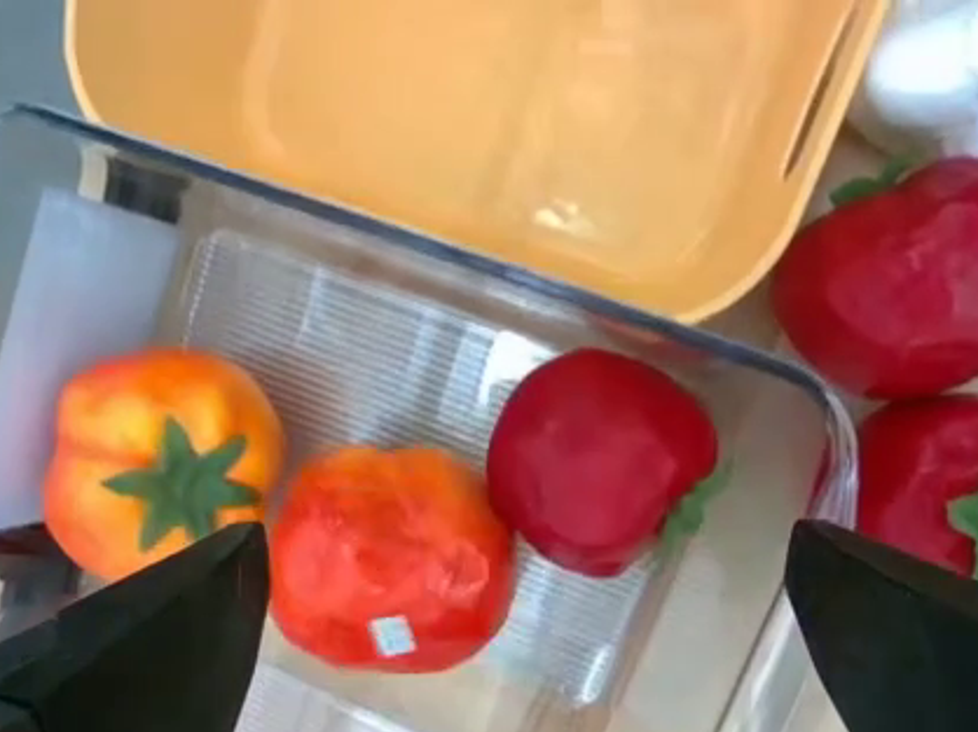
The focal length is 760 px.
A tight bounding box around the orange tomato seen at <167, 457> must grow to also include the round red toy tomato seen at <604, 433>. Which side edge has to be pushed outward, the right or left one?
right
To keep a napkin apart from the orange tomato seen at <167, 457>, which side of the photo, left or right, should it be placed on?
right
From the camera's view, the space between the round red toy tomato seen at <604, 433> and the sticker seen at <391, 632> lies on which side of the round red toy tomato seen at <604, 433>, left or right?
left
